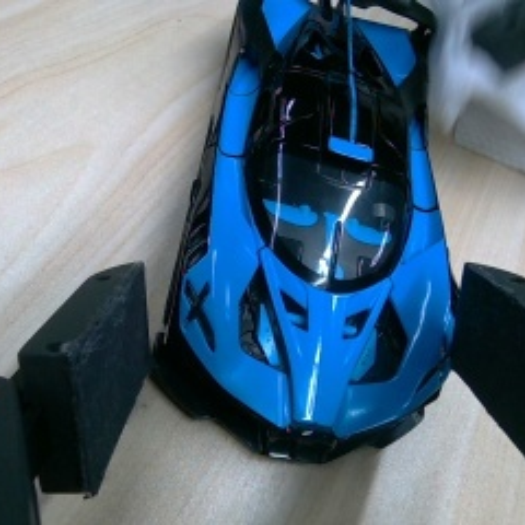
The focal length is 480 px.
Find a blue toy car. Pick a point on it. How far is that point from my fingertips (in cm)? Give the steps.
Where the fingertips would meet: at (300, 294), depth ≈ 11.4 cm
Blue toy car: at (302, 342), depth ≈ 9.7 cm
Forward = object depth - fingertip depth = 9.7 - 11.4 = -1.7 cm
Right of the fingertips ≈ -0.1 cm
Down from the fingertips ≈ 0.9 cm
Straight-line distance = √(forward² + right² + down²) = √((-1.7)² + (-0.1)² + 0.9²) = 1.9 cm
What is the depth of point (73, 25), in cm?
16.1
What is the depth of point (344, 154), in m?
0.102
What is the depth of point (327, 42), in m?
0.120
